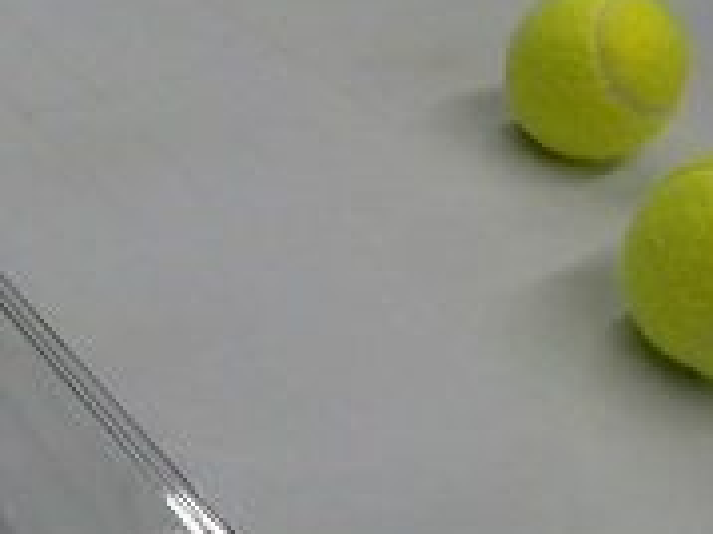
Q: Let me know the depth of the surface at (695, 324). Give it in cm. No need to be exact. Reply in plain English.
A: Maybe 23 cm.
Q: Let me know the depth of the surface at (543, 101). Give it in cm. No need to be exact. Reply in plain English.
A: 32 cm or so.
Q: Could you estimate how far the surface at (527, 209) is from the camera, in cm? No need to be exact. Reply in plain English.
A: It's roughly 31 cm from the lens.
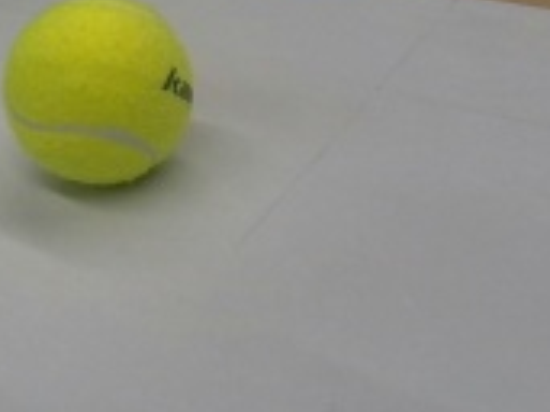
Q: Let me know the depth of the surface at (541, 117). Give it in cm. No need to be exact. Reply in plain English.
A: Maybe 31 cm.
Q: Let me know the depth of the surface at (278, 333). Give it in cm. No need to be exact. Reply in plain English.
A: 20 cm or so.
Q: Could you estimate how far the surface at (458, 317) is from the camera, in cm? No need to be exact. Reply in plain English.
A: It's roughly 21 cm from the lens.
